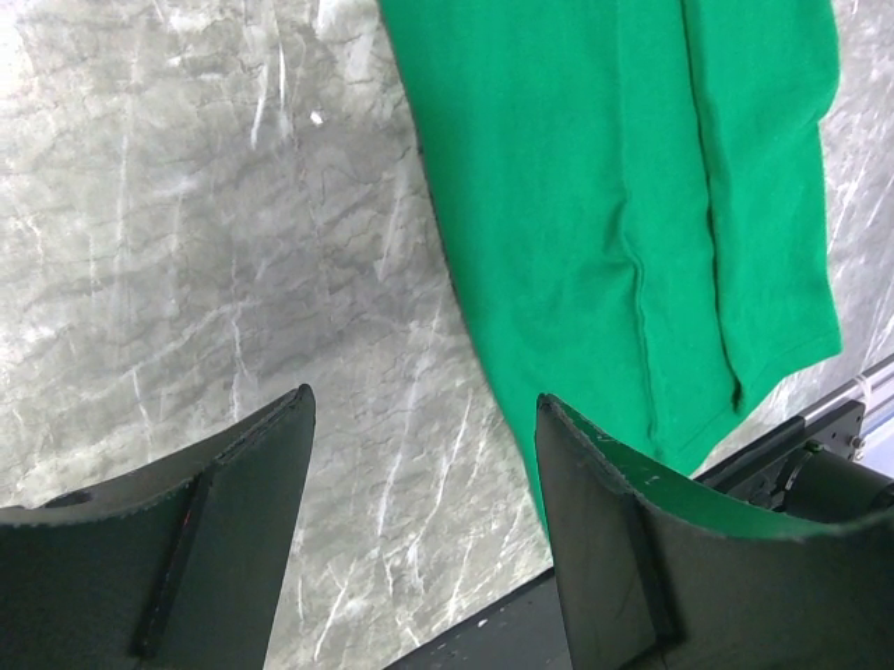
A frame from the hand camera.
<question>How far are the gripper fingertips from the green cloth at (622, 150)?</question>
<answer>16.1 cm.</answer>
